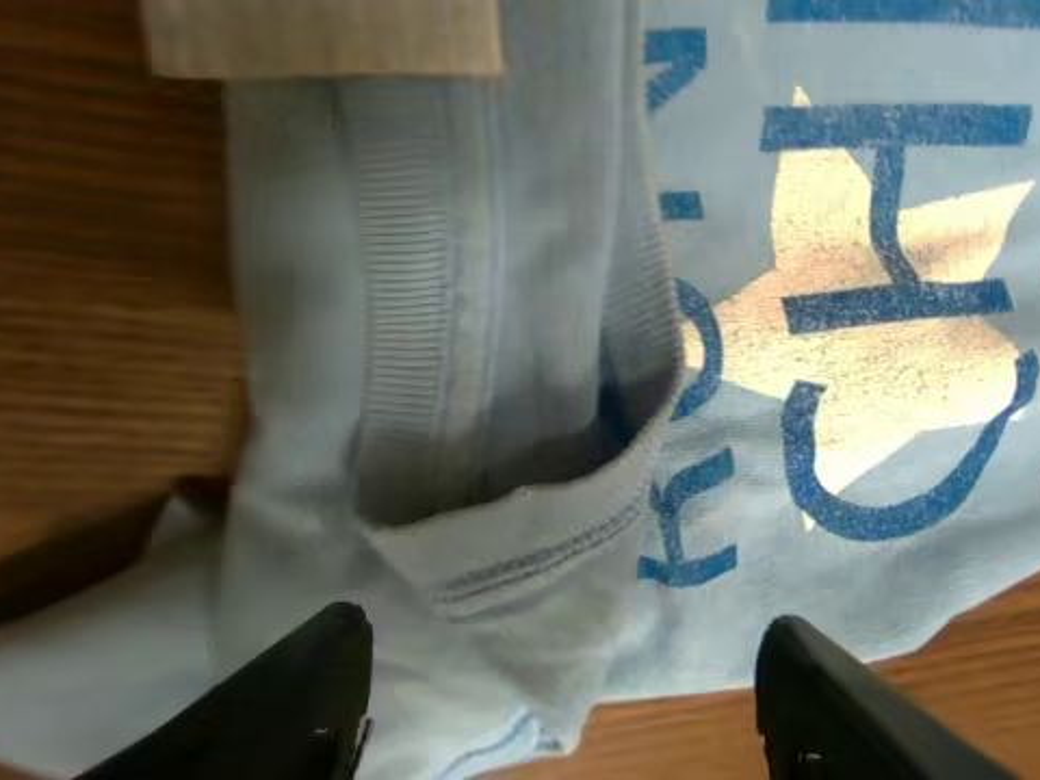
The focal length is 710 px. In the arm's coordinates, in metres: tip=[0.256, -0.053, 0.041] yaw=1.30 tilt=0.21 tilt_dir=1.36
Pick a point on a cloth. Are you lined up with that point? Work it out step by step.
Cloth: at (950, 193)
Going straight down, the gripper lands at: (533, 525)
Error right in the picture ≈ 0.087 m
Error up in the picture ≈ 0.048 m
Picture right, in the arm's axes = (cos(yaw), sin(yaw)) = (cos(1.30), sin(1.30)) = (0.267, 0.964)
Picture up, in the arm's axes = (-sin(yaw), cos(yaw)) = (-0.964, 0.267)
Move = error right × picture right + error up × picture up = 0.087 × (0.267, 0.964) + 0.048 × (-0.964, 0.267) = (-0.023, 0.097) m
Target = tip + move = (0.256, -0.053) + (-0.023, 0.097) = (0.233, 0.044) m
Length of the move = √((-0.023)² + 0.097²) = 0.100 m
Lined up (within 0.02 m)? 0.100 ≥ 0.02, so no
